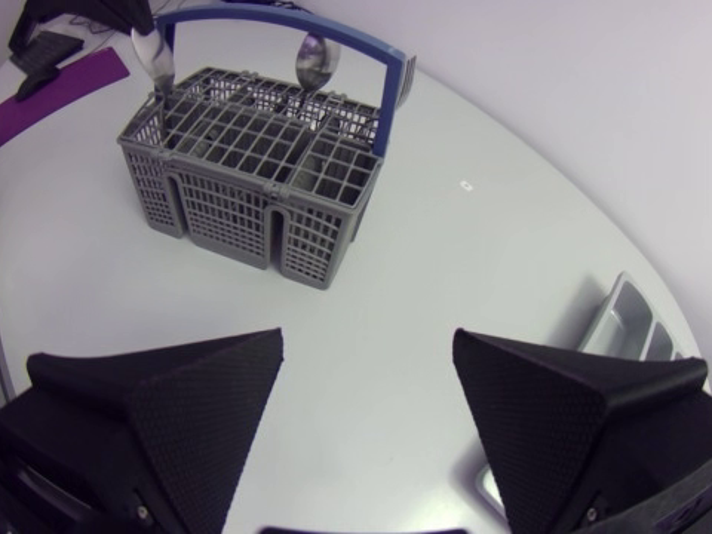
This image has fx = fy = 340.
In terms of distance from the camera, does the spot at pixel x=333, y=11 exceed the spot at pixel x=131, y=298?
yes

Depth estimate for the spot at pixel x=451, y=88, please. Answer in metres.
approx. 0.662 meters

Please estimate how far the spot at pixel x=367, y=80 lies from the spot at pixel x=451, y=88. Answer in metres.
approx. 0.213 meters

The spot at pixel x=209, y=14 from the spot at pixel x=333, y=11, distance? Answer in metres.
approx. 0.770 meters

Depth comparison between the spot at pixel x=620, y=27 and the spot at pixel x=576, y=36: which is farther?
the spot at pixel x=576, y=36

